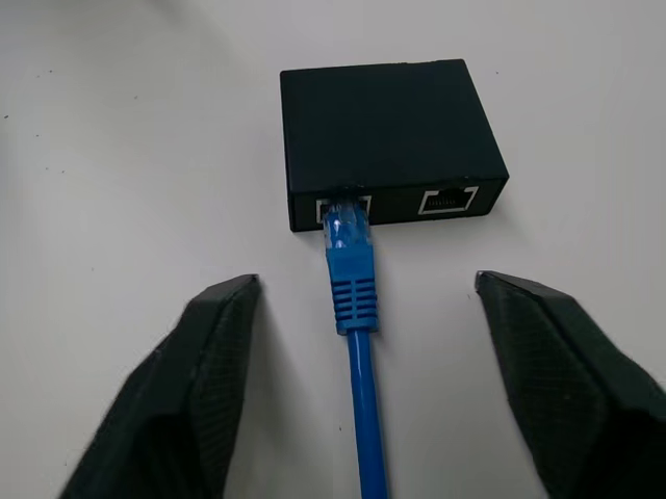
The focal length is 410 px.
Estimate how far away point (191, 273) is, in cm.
10.8
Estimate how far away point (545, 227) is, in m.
0.117
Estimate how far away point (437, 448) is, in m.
0.089
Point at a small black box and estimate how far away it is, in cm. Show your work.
Pixel: (396, 137)
Opposite edges: (285, 151), (493, 137)
Size in the image = sqrt((493 - 285)**2 + (151 - 137)**2) = 208 px
True size ~ 5.6 cm
Depth = focal length * true size / size in the image = 410 * 5.6 / 208 = 11.0 cm
